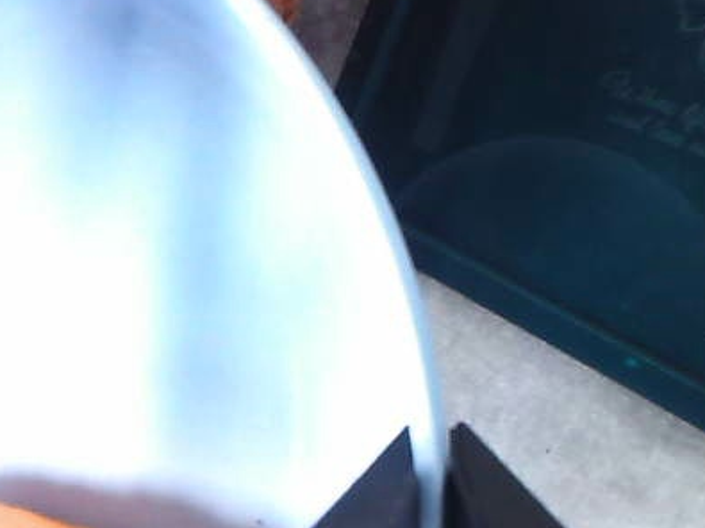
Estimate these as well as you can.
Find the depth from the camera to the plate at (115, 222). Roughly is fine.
6 inches
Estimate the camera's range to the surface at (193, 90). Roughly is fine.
6 inches
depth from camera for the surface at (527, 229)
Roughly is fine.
9 inches
